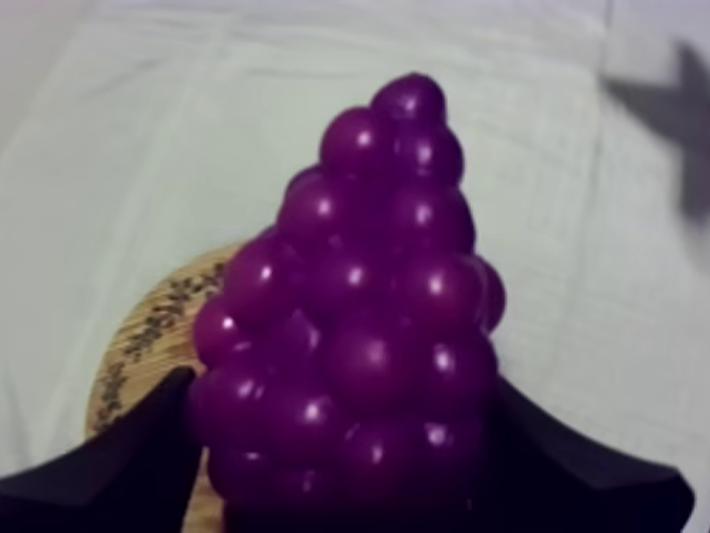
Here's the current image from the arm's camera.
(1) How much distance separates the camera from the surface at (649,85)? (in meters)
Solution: 0.410 m.
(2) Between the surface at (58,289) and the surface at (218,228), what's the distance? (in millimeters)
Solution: 164 mm.
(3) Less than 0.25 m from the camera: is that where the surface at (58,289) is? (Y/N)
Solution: N.
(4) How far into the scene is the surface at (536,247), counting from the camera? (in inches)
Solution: 15.3 in.
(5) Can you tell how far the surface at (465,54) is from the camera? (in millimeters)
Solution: 445 mm.
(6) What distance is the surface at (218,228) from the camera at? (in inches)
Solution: 17.0 in.
